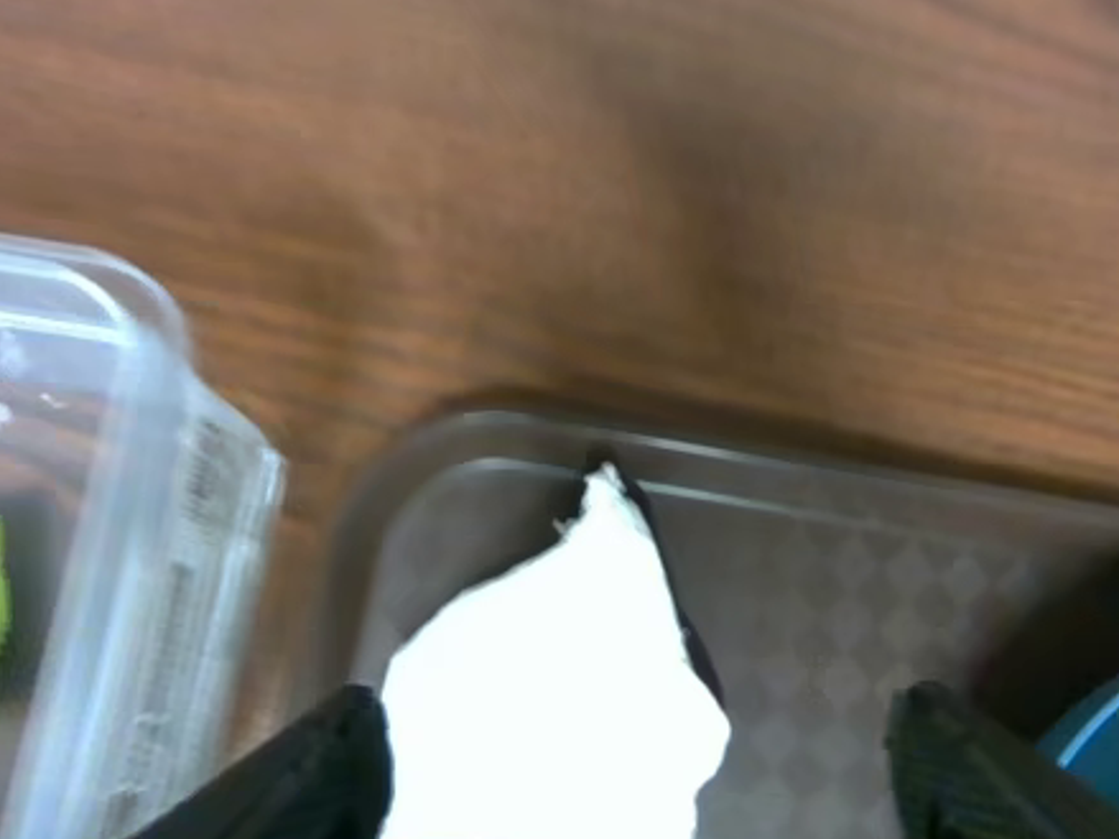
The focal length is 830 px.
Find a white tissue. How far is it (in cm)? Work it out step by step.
Position in the image: (556, 715)
Edges: (386, 679), (697, 679)
Span in pixels = 697 - 386 = 311 px
True span: about 7.9 cm
Distance = focal length * true span / span in pixels = 830 * 7.9 / 311 = 21.1 cm
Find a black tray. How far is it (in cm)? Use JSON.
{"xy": [873, 577], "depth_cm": 24.7}
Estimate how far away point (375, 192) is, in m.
0.261
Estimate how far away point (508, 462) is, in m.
0.244
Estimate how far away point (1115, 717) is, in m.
0.232
